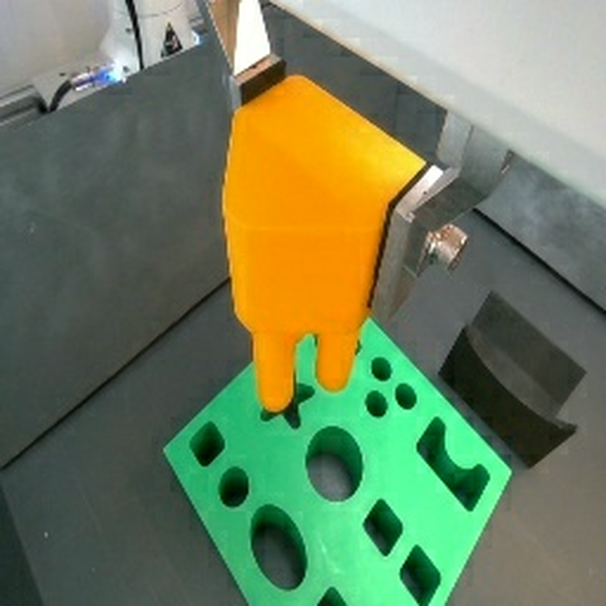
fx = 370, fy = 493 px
Does the gap between the lens and the green board at (204, 446) exceed 20 cm? Write "missing" for anything that's not in the picture.

yes

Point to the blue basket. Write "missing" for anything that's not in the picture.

missing

